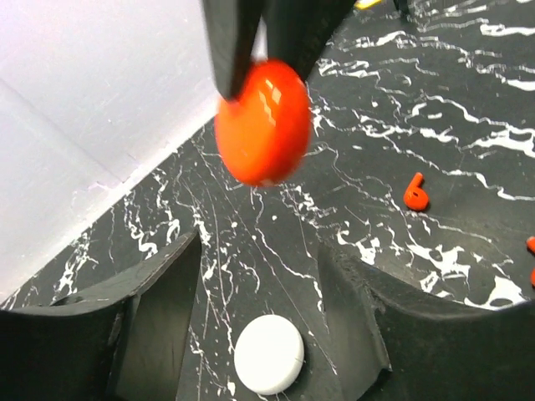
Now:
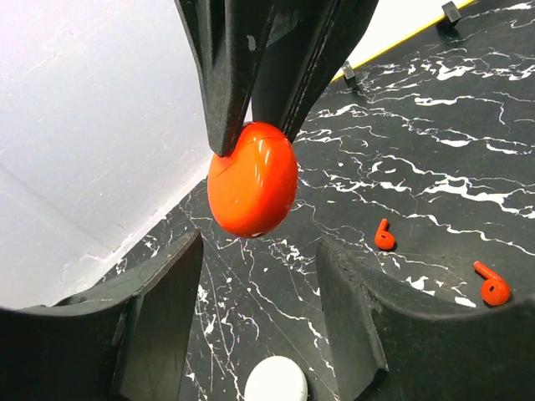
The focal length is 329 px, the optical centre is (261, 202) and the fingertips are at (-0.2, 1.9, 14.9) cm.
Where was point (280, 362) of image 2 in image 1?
[278, 322]
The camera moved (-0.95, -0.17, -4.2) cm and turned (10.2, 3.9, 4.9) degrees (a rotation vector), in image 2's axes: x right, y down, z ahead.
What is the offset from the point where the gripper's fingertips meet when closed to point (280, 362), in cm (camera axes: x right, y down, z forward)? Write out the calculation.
In image 1: (278, 322)
Lens distortion: small
Without the rotation = (278, 322) rotated by (-10.2, -3.9, -4.9) degrees = (270, 392)
Shift in y = 392 − 362 = 30 px
Pixels from centre = 392 − 202 = 190 px
Depth = (focal length × move down − pixels from centre × move ahead) / shift = (329 × (-0.17) − 190 × (-4.2)) / 30 = (-55.93 − (-798)) / 30 = 742.07 / 30 = 24.7 cm
Right of the camera = (x − centre x) × depth / focal length = (280 − 261) × 24.7 / 329 = 1.4 cm
Down from the camera = (y − centre y) × depth / focal length = (362 − 202) × 24.7 / 329 = 12.0 cm
From the fingertips = (right, down, depth) − fingertips = (1.4, 12.0, 24.7) − (-0.2, 1.9, 14.9) = (1.6, 10.1, 9.8) cm
If I closed now, would that point be between the fingertips? no
